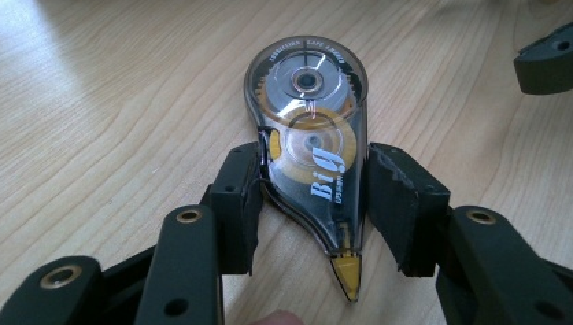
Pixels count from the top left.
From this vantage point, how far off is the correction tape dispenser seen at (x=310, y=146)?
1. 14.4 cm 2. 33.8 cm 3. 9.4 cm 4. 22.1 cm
3
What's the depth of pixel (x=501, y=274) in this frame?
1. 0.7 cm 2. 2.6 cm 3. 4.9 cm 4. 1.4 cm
3
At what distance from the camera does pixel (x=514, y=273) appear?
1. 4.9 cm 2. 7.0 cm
1
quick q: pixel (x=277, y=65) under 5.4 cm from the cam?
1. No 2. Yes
1
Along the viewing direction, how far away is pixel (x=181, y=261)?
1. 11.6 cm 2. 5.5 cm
2
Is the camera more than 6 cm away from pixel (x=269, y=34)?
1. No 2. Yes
2
